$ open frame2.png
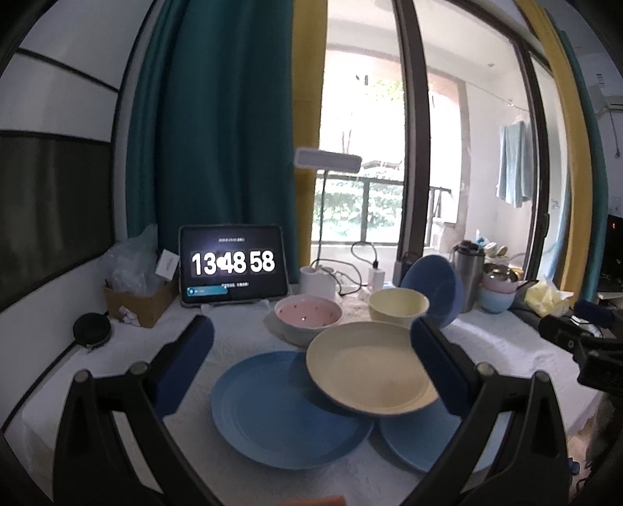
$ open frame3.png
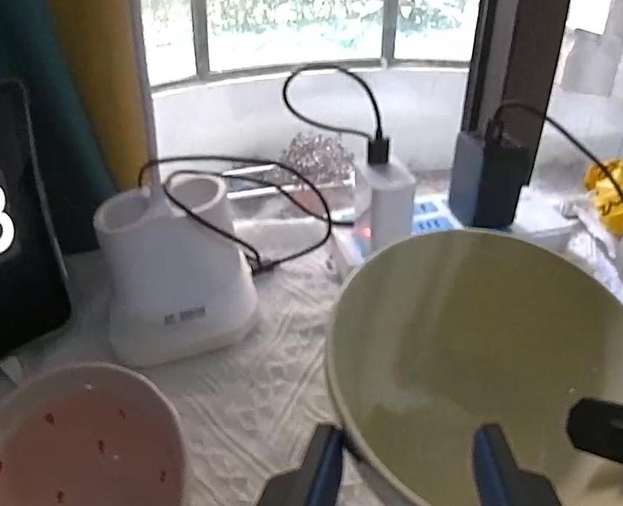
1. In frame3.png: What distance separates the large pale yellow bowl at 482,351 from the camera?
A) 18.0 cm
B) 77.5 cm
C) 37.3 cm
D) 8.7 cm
A) 18.0 cm
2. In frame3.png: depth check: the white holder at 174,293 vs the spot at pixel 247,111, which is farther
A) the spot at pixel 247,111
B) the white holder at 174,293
A) the spot at pixel 247,111
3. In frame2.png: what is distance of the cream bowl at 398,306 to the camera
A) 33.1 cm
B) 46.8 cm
B) 46.8 cm
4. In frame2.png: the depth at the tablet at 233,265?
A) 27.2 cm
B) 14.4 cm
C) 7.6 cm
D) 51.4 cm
D) 51.4 cm
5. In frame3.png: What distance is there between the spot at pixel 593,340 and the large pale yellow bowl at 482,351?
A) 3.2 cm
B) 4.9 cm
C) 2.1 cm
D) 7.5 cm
B) 4.9 cm
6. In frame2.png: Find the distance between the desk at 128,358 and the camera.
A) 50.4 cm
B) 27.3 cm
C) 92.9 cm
B) 27.3 cm
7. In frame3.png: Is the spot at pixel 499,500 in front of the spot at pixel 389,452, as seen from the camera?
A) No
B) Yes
B) Yes
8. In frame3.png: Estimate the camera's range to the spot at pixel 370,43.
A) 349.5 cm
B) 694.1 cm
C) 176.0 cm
C) 176.0 cm
